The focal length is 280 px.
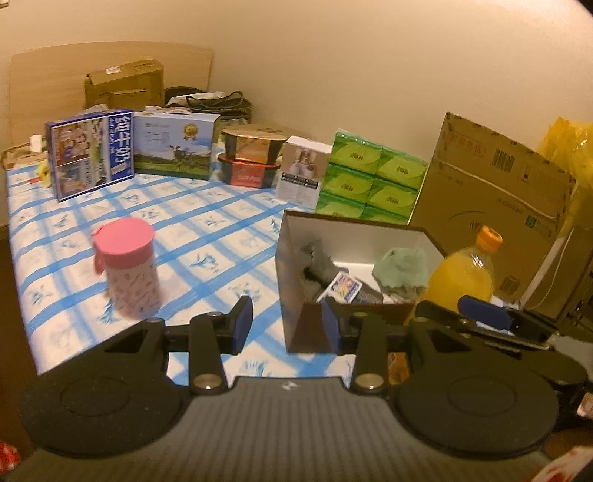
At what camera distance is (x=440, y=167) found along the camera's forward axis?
62.0 cm

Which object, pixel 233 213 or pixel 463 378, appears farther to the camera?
pixel 233 213

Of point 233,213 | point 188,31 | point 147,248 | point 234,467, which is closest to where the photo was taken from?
point 234,467

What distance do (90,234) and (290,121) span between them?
3.985 feet

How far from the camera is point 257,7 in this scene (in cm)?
126.4

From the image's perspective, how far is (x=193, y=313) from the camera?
0.421 meters

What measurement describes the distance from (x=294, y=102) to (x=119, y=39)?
3.611ft

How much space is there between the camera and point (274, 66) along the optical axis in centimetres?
137.3

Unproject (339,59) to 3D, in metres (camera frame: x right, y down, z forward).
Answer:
(0.248, -0.870, 1.159)

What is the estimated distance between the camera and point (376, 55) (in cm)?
105.1

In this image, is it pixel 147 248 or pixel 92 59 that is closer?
pixel 147 248

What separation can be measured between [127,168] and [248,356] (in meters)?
0.718

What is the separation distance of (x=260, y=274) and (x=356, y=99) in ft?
3.459

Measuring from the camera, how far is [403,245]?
620mm

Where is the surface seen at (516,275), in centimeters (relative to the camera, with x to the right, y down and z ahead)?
(62.0, 11.1, 56.0)

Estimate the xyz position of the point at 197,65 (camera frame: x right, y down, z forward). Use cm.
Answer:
(-61.7, -114.1, 153.2)

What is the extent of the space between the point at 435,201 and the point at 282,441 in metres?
0.742

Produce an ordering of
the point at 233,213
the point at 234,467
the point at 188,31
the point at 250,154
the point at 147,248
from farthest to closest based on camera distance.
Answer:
the point at 188,31 → the point at 250,154 → the point at 233,213 → the point at 147,248 → the point at 234,467

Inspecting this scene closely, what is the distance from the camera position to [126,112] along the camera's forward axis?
67.5cm

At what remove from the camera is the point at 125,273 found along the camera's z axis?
333 mm

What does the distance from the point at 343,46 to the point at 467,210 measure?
1026mm

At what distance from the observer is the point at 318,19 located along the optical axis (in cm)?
111.9
